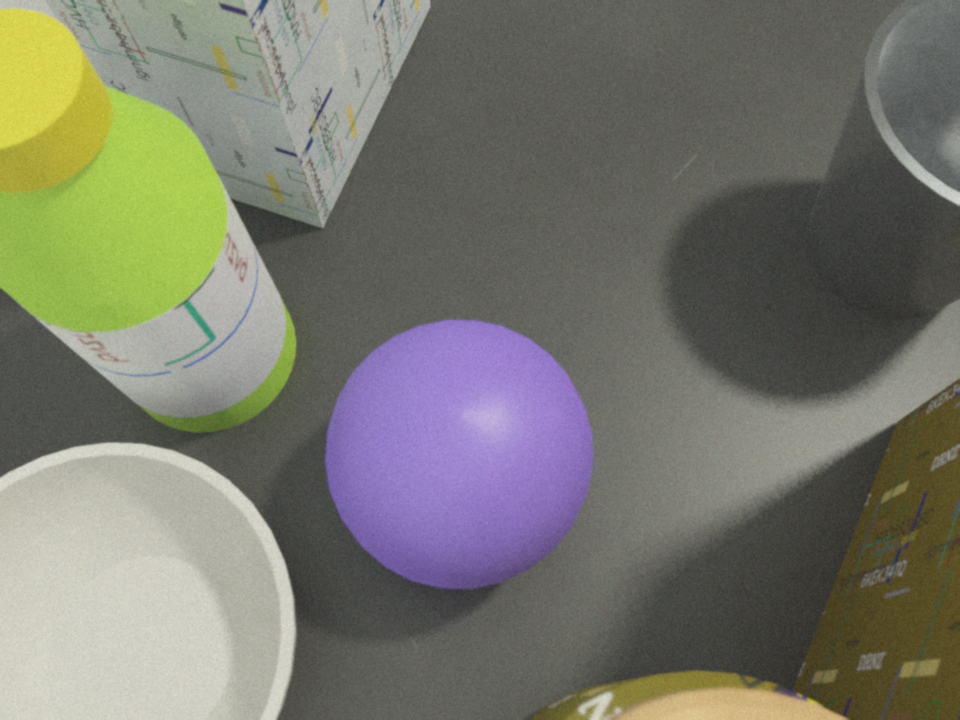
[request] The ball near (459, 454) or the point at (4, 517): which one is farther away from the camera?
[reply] the point at (4, 517)
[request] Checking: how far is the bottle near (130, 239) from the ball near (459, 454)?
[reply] 8.0cm
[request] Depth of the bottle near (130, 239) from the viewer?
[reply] 17.6cm
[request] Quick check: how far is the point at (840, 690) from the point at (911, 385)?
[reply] 10.4cm
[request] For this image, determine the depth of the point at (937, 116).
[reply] 26.2cm
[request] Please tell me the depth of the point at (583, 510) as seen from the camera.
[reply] 25.4cm
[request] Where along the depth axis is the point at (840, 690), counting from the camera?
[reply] 20.2cm
